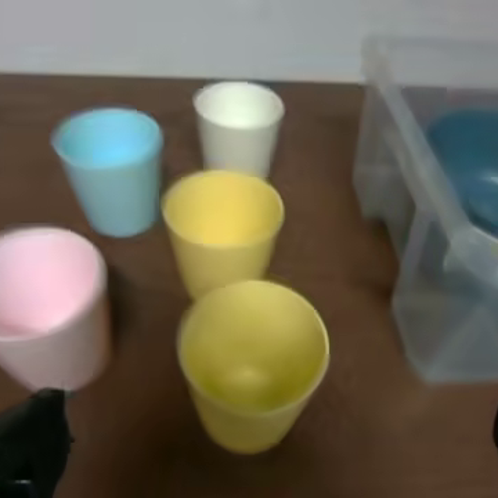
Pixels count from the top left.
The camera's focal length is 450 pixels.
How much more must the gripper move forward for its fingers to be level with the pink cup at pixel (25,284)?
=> 0.170 m or so.
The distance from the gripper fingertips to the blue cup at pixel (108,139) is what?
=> The fingertips are 0.327 m from the blue cup at pixel (108,139).
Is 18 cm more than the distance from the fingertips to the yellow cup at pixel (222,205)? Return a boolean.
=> false
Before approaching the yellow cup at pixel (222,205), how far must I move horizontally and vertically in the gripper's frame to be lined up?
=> The in-plane displacement from the gripper axis to the yellow cup at pixel (222,205) amounts to 0.038 m left and 0.045 m down.
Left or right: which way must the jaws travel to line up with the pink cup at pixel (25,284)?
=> The answer is left.
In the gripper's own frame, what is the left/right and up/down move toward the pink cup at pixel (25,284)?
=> To center the pink cup at pixel (25,284) on the tool axis, the gripper moves 0.155 m left and 0.071 m down.
